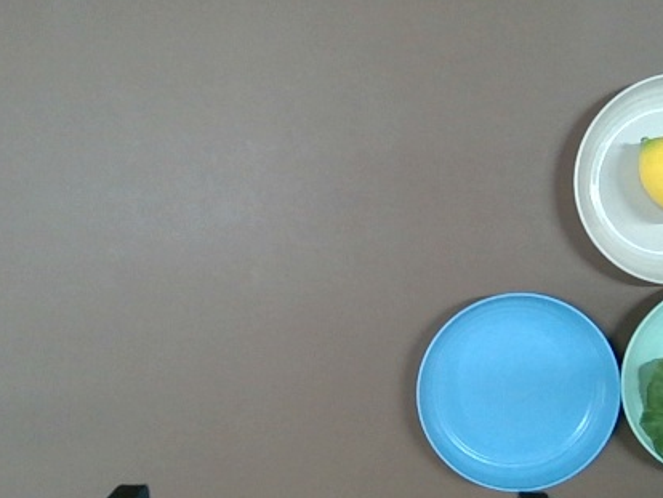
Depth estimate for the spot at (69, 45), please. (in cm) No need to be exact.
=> around 65 centimetres
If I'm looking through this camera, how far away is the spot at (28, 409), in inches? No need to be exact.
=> around 26 inches
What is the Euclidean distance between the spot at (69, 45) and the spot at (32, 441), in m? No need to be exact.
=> around 0.41 metres
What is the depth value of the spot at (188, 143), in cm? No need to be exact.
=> around 64 centimetres
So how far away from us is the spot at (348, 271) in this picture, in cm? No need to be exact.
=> around 62 centimetres
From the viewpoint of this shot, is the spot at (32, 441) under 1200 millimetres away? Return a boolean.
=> true
